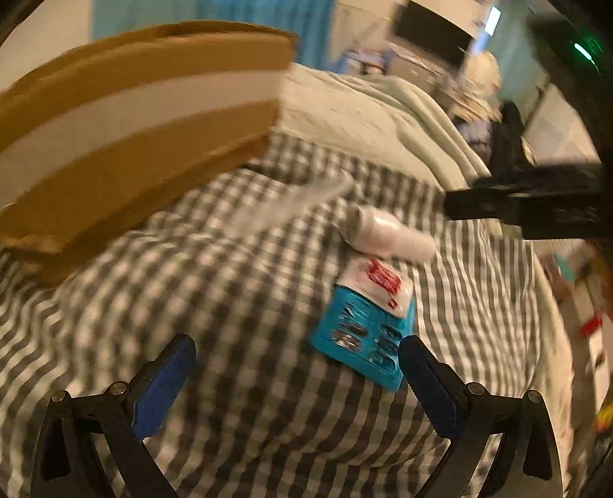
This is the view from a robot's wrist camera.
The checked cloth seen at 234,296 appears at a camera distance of 14.9 cm.
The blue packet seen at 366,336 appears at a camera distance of 15.3 cm.
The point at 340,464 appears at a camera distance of 11.8 cm.
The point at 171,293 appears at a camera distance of 13.4 cm.
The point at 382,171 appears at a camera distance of 27.8 cm.
